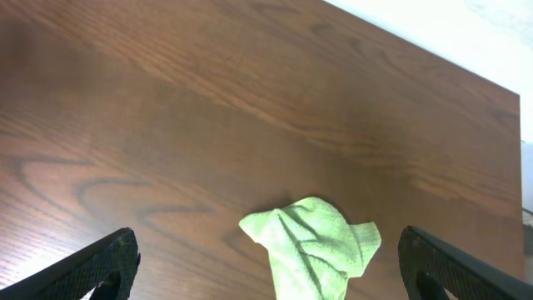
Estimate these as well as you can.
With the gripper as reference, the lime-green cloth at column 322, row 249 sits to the right.
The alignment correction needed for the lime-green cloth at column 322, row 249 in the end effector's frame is 8.6 cm to the right and 23.4 cm down.
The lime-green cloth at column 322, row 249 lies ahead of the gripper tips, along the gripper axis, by 23.4 cm.
